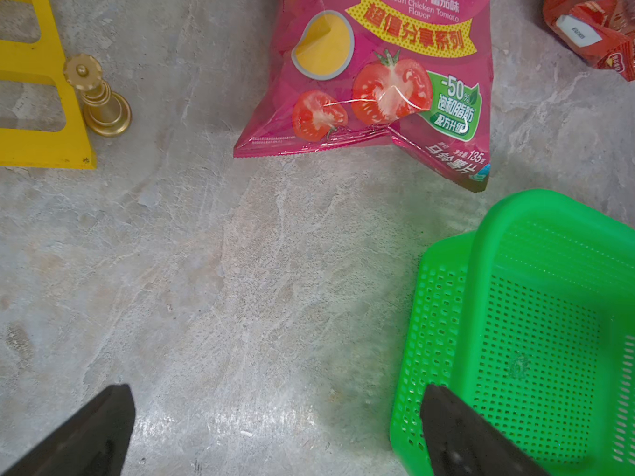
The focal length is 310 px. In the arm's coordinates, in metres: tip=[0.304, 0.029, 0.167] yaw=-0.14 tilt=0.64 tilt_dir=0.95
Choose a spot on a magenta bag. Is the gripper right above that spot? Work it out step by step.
Magenta bag: at (376, 71)
Going straight down, the gripper lands at: (213, 305)
Offset right in the picture ≈ 0.087 m
Offset up in the picture ≈ 0.146 m
Picture right, in the arm's axes = (cos(yaw), sin(yaw)) = (cos(-0.14), sin(-0.14)) = (0.990, -0.140)
Picture up, in the arm's axes = (-sin(yaw), cos(yaw)) = (0.140, 0.990)
Move = offset right · picture right + offset up · picture up = 0.087 · (0.990, -0.140) + 0.146 · (0.140, 0.990) = (0.107, 0.132) m
New position = tip + move = (0.304, 0.029) + (0.107, 0.132) = (0.411, 0.161) m
Distance to move = √(0.107² + 0.132²) = 0.170 m
Lined up (within 0.02 m)? 0.170 ≥ 0.02, so no
